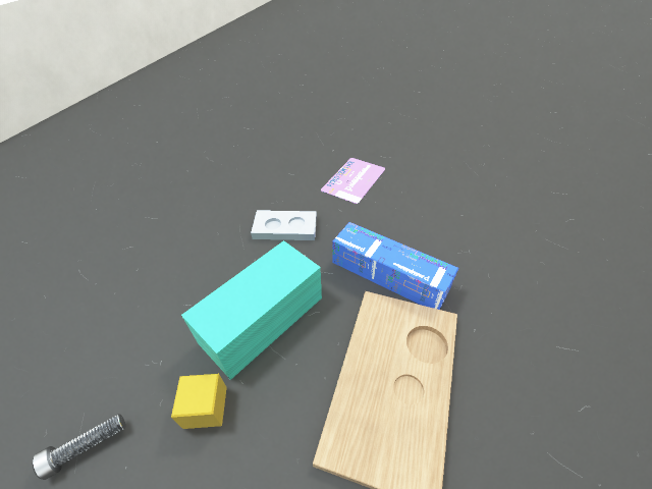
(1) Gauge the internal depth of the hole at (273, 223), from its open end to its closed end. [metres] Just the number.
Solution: 0.005
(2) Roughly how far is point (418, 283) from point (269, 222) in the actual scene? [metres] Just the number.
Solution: 0.185
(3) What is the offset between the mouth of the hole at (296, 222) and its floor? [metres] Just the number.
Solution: 0.004
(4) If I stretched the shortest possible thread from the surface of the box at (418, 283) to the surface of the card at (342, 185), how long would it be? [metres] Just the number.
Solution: 0.069
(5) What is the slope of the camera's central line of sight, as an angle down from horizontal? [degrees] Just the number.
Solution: 47
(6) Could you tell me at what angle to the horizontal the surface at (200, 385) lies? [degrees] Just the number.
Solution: 0
